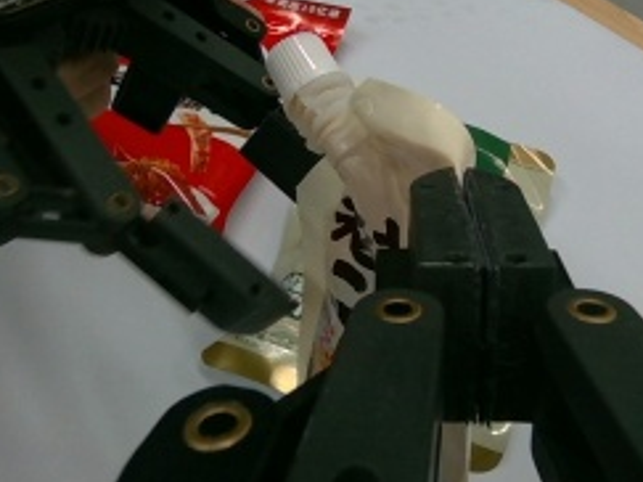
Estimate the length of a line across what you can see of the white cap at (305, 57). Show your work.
Actual span ≈ 1.4 cm
Opposite edges: (274, 77), (326, 45)
Apparent span = √((326 - 274)² + (77 - 45)²) = 61 px
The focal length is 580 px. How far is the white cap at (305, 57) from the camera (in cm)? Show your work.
Distance = focal length · actual span / apparent span = 580 · 1.4 / 61 = 13.3 cm
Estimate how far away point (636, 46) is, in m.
0.514
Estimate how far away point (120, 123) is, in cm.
30.5
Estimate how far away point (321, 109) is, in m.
0.122
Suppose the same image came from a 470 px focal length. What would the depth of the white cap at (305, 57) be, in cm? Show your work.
Distance = focal length · actual span / apparent span = 470 · 1.4 / 61 = 10.8 cm
